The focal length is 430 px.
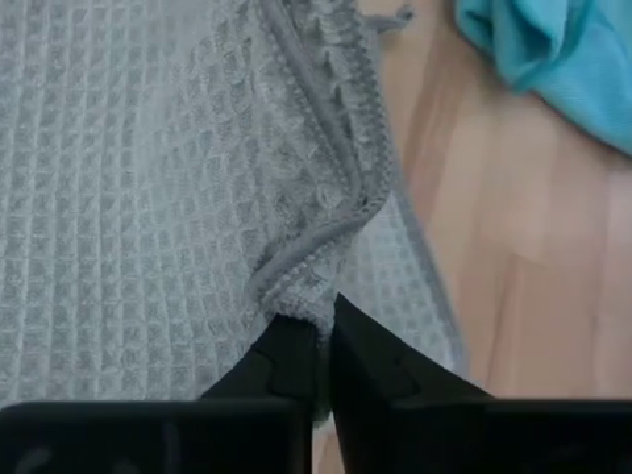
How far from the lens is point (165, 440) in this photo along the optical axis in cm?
3.4

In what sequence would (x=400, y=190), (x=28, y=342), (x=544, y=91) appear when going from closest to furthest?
1. (x=28, y=342)
2. (x=400, y=190)
3. (x=544, y=91)

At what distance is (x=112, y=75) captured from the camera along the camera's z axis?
147 millimetres

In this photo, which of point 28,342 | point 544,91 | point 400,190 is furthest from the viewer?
point 544,91

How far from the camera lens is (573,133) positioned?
260 mm

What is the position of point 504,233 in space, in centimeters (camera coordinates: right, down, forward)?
(9.4, -0.2, 22.2)

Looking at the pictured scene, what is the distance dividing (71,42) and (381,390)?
15.5 centimetres

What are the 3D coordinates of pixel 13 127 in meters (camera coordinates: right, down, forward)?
(-0.100, -0.036, 0.132)

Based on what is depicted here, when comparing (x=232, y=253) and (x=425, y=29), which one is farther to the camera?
(x=425, y=29)

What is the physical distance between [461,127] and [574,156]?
82 mm

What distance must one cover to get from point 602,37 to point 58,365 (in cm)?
32.4

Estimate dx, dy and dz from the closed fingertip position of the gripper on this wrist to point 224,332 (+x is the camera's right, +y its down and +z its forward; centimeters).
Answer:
(-3.1, 1.2, 3.0)

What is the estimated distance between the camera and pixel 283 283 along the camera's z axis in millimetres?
94

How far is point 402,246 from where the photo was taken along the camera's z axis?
191 mm

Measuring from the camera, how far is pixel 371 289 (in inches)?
7.08

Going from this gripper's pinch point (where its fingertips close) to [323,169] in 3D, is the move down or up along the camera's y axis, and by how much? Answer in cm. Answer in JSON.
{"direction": "up", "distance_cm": 3.7}

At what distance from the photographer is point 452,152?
217mm

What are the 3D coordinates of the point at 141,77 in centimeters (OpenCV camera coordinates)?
(-6.3, -5.8, 14.9)

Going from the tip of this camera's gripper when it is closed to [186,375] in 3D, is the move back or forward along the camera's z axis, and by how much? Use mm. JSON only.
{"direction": "forward", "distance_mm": 28}

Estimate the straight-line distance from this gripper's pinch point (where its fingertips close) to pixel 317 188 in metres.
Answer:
0.032

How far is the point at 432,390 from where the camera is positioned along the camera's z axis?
6.2 cm

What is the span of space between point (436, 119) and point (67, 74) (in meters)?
0.164

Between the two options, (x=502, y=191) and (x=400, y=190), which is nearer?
(x=400, y=190)

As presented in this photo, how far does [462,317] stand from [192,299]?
12.5 cm

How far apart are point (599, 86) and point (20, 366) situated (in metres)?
0.312

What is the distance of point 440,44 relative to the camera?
227mm

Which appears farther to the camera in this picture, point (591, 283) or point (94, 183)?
point (591, 283)
